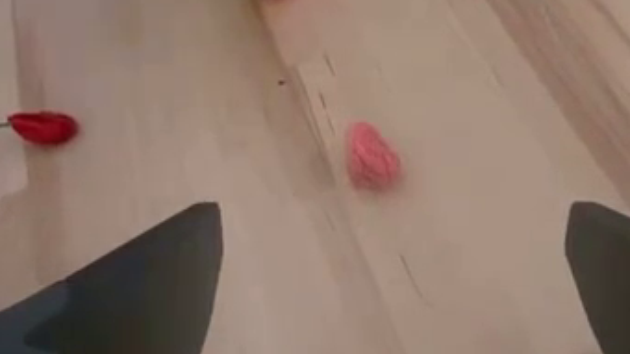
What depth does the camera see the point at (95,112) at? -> 314 mm
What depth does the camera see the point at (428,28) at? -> 305 mm
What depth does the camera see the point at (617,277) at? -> 90 mm
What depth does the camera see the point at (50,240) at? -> 284 mm
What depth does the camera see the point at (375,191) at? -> 270 mm
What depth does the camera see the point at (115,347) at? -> 71 mm
